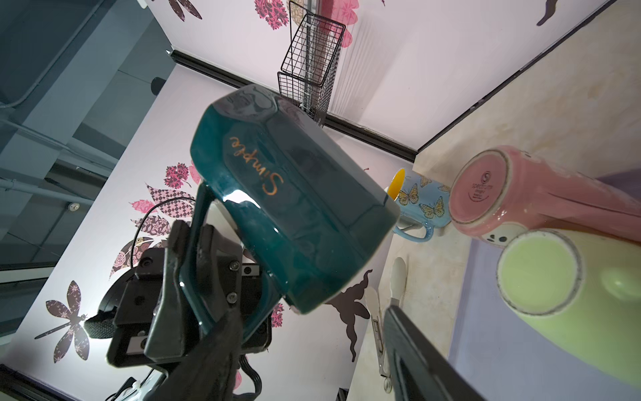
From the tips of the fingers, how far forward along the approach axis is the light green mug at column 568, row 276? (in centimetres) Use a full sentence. The remaining forward travel before the fingers are even with the light green mug at column 568, row 276 is 4 centimetres.
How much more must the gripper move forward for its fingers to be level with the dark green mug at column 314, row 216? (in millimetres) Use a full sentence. The approach-axis offset between the TCP and the dark green mug at column 314, row 216 is 24 millimetres.
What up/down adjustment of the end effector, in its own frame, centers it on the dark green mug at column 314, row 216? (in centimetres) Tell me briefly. Shift 3 centimetres up.
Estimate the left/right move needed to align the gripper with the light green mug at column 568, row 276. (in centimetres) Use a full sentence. The sideways correction needed to align the end effector with the light green mug at column 568, row 276 is 16 centimetres right.
